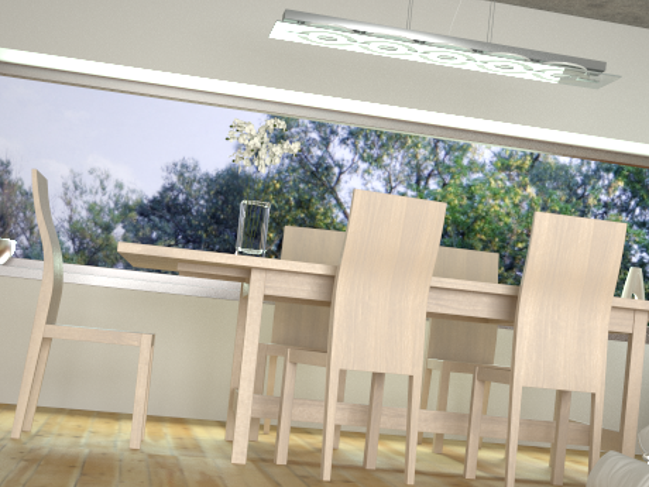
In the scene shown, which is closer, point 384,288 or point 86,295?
point 384,288

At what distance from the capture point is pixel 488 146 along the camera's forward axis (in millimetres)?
7402

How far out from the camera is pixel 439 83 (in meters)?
6.93

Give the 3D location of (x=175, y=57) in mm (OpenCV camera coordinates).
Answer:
(-768, -969, 6719)

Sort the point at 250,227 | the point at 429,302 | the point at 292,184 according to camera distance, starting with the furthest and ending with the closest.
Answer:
1. the point at 292,184
2. the point at 250,227
3. the point at 429,302

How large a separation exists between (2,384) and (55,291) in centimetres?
171

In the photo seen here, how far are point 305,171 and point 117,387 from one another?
5.36ft

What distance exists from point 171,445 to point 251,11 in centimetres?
267

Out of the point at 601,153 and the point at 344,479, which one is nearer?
the point at 344,479

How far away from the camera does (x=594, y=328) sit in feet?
14.8

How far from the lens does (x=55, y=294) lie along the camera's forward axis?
499 cm

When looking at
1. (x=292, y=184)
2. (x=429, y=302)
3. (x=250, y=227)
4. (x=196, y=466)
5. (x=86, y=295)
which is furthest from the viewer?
(x=292, y=184)

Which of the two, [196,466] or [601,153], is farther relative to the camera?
[601,153]

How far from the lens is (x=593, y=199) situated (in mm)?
7481

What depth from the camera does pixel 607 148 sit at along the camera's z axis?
24.3 ft

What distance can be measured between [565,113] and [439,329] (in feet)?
5.25

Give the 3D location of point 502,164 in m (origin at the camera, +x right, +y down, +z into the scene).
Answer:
(1.06, -0.47, 7.41)

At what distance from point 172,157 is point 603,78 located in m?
2.69

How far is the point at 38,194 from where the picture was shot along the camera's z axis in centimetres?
488

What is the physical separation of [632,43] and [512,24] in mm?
726

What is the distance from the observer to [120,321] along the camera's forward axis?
660 centimetres

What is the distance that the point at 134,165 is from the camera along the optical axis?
7084mm

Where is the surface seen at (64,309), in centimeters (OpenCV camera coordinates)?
(-132, 34, 656)
